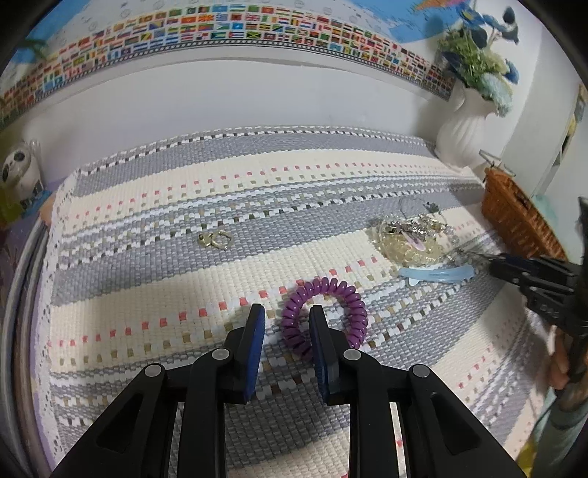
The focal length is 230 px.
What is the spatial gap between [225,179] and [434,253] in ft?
0.649

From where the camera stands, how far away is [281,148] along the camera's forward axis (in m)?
0.242

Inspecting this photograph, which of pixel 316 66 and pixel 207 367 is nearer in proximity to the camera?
pixel 207 367

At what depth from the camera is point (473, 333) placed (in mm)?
135

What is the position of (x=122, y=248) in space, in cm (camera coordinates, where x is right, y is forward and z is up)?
(-13.0, 14.1, 0.2)

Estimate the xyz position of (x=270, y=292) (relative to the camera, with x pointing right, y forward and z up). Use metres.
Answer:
(-0.012, 0.141, -0.026)

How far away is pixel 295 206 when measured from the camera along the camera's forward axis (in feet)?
0.636

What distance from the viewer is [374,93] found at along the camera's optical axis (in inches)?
11.24

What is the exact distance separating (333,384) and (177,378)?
0.183 ft

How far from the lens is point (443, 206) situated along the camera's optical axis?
24.5 cm

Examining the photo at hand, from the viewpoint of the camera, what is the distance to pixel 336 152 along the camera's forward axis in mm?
260

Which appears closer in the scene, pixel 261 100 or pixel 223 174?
pixel 223 174

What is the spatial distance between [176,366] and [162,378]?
4.8cm

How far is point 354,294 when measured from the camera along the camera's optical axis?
0.140m

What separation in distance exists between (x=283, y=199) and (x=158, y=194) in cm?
11.6

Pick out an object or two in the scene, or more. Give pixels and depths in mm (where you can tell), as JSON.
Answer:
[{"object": "woven mat", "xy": [183, 184], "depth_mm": 189}, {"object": "purple coil hair tie", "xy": [325, 316]}]

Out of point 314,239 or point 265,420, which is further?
point 314,239

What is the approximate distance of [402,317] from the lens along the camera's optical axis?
140 millimetres
